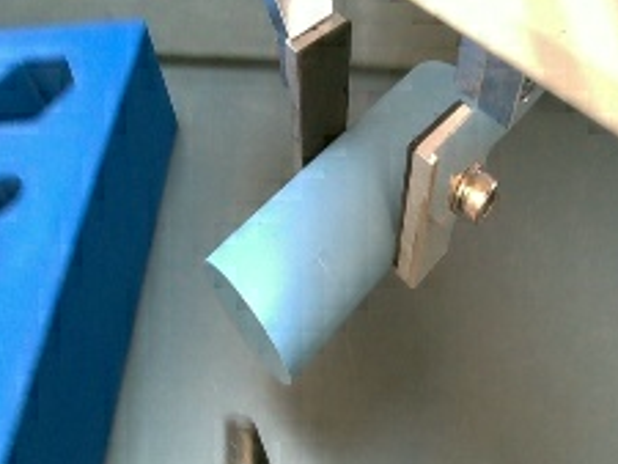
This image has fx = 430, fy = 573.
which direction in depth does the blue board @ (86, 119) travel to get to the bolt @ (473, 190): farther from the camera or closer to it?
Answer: closer
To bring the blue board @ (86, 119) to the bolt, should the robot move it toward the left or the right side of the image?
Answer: right
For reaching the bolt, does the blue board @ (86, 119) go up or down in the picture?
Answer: down
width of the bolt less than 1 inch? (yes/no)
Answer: yes
